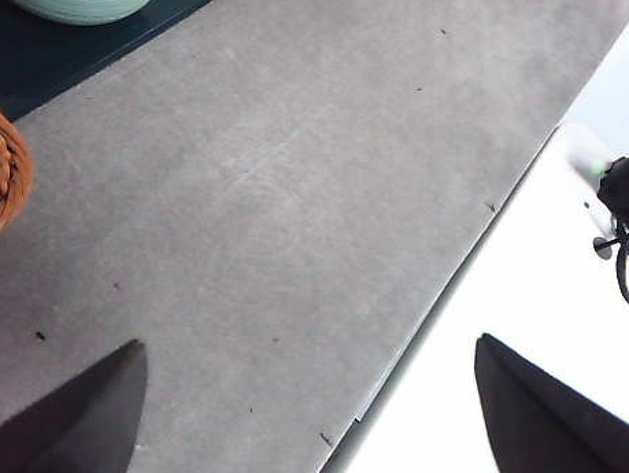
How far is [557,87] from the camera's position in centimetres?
56.1

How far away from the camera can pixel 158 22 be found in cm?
39.6

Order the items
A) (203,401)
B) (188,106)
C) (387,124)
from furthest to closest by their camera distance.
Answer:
1. (387,124)
2. (188,106)
3. (203,401)

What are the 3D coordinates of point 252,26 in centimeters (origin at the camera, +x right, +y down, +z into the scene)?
(-4.3, -14.8, 43.2)

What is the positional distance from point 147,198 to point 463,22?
0.335 m

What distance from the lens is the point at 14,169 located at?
266 millimetres

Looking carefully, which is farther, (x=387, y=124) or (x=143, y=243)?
(x=387, y=124)

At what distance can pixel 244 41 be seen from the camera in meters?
0.425

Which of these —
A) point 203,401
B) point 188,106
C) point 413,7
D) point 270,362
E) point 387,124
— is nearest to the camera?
point 203,401

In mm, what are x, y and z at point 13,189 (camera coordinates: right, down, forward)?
(-127, -20, 262)

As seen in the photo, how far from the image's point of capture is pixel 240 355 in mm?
345

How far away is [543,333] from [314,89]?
23.7cm

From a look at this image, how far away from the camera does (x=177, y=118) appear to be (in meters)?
0.380

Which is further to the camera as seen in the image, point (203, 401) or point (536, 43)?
point (536, 43)

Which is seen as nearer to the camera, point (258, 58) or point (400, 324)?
point (400, 324)

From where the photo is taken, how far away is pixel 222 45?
1.362 ft

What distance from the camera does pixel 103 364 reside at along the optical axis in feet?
0.362

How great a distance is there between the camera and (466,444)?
0.388 metres

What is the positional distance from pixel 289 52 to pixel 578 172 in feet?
0.885

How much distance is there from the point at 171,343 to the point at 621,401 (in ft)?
1.072

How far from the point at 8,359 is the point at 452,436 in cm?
25.3

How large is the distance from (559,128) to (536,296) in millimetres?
171

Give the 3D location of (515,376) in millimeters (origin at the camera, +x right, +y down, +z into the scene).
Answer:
(33, 23, 103)
